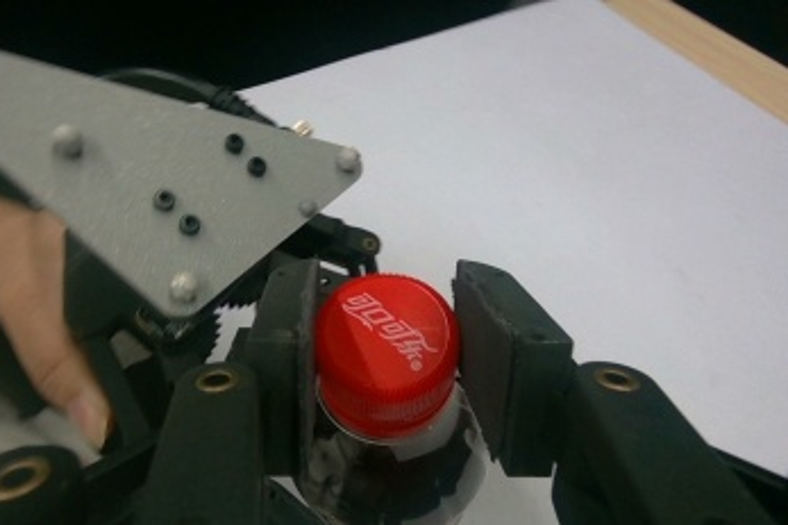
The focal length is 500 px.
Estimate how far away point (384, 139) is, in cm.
42.2
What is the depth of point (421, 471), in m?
0.124
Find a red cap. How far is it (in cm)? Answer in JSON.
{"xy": [384, 351], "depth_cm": 8.9}
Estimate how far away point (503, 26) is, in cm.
50.7
